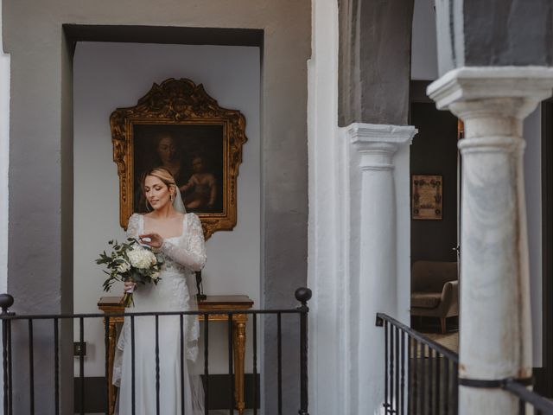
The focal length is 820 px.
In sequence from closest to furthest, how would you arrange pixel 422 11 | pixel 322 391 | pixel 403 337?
pixel 403 337 → pixel 322 391 → pixel 422 11

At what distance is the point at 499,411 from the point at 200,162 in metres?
4.26

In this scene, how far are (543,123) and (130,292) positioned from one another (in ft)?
12.7

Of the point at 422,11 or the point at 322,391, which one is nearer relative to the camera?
the point at 322,391

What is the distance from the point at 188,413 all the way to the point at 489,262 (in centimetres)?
280

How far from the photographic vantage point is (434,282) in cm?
1065

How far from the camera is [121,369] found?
5.55 m

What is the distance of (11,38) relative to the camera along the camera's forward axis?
4473 mm

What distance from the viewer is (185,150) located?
6691mm

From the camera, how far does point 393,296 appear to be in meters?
4.46

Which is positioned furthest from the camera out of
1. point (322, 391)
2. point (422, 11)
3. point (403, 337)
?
point (422, 11)

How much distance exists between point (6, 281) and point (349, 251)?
1876mm

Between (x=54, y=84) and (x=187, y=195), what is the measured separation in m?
2.33

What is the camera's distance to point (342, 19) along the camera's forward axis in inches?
179

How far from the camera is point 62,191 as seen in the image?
178 inches

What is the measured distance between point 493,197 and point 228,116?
13.3ft

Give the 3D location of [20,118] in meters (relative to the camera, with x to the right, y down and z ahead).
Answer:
(-1.40, -0.48, 4.47)

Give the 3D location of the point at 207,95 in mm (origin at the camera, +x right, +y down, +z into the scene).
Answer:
(-557, -907, 6641)

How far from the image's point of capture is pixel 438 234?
11.2 metres

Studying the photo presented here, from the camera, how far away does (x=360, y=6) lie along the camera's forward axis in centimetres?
436

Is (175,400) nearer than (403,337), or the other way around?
(403,337)

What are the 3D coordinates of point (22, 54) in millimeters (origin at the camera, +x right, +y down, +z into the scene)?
(-1390, -838, 4477)
